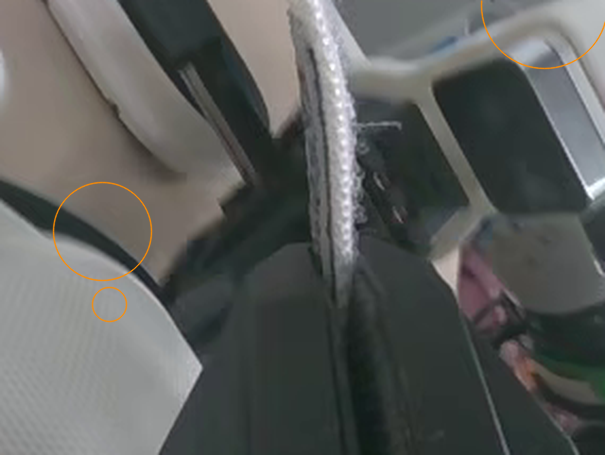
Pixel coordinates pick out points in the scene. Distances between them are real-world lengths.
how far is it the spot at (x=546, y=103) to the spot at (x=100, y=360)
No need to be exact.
About 11 cm.

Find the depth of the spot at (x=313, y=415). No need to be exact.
I'd estimate 6 cm.

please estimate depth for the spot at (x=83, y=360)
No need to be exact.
Roughly 12 cm from the viewpoint.

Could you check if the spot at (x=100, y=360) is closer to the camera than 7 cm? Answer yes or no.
no

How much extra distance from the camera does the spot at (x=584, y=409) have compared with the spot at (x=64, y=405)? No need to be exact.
The spot at (x=584, y=409) is farther by 24 cm.

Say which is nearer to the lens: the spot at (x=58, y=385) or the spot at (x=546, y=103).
It's the spot at (x=58, y=385).

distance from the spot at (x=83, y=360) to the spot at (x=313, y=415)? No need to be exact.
Looks like 7 cm.

